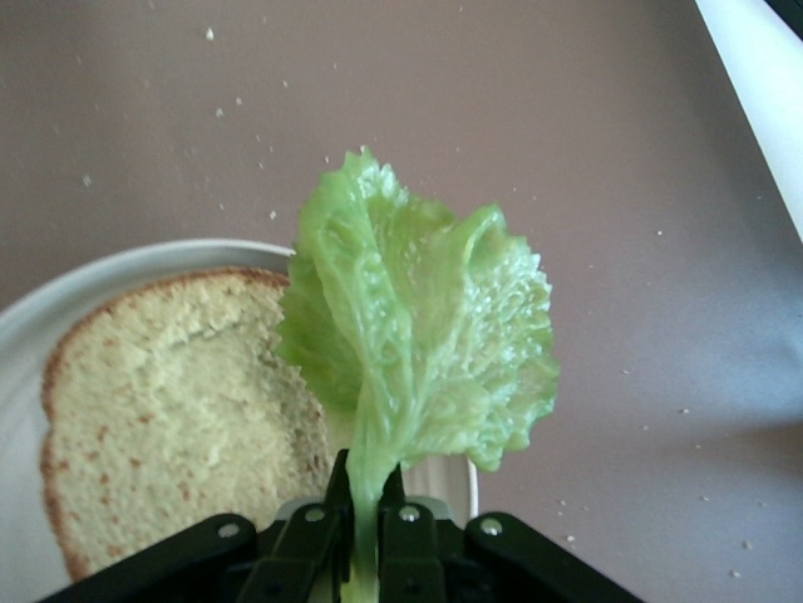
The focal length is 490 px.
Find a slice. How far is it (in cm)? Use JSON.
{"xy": [182, 423], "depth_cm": 17.7}
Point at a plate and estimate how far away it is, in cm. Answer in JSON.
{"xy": [34, 323], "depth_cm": 16.9}
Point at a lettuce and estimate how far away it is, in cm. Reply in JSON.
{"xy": [417, 327], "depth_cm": 13.5}
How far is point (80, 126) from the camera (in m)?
0.213
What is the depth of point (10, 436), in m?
0.165
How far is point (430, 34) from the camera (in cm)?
29.6
